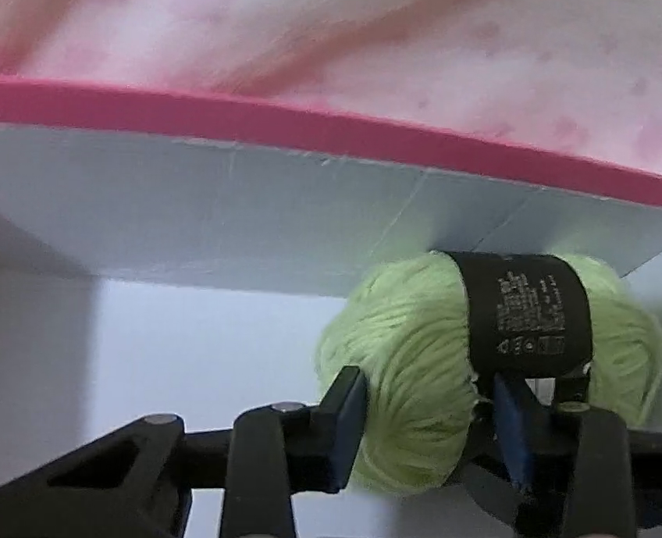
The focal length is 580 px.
- Tell me: point (459, 373) or point (99, 276), which is nearer the camera?
- Point (459, 373).
- Which of these is closer to the viewer: point (114, 420) or point (73, 178)?
- Point (73, 178).
- Is it the case that point (586, 524) lies farther from the camera than point (560, 219)? (Y/N)
- N.
- Judge whether point (108, 166) lies more than 8 cm away from the camera. (Y/N)
- Y.
